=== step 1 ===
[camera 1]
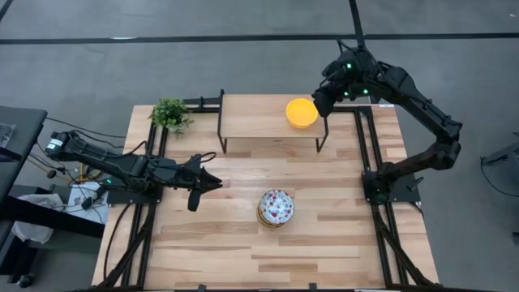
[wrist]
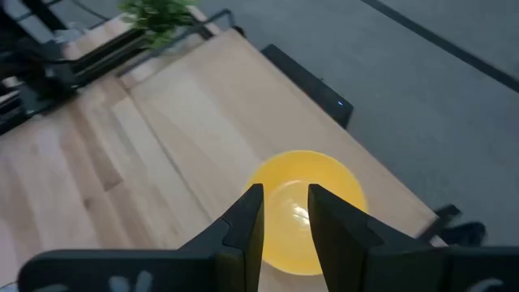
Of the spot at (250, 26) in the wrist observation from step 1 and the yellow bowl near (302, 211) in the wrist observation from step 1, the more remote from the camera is the spot at (250, 26) in the wrist observation from step 1.
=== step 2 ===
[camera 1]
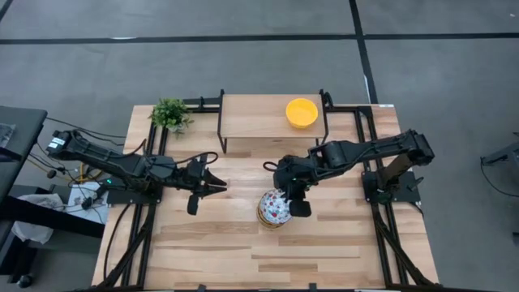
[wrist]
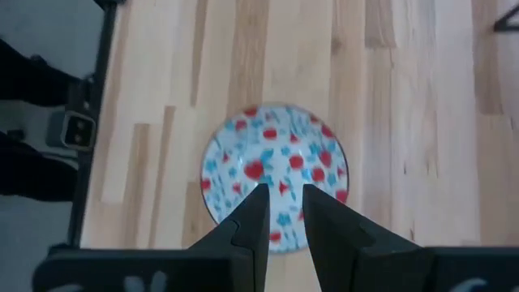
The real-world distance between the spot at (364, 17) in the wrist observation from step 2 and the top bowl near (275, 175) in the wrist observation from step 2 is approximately 254 millimetres.
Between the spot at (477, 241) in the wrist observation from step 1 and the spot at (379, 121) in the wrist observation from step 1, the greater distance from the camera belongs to the spot at (379, 121) in the wrist observation from step 1.
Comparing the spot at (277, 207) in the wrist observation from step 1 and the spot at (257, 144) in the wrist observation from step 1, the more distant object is the spot at (257, 144) in the wrist observation from step 1.
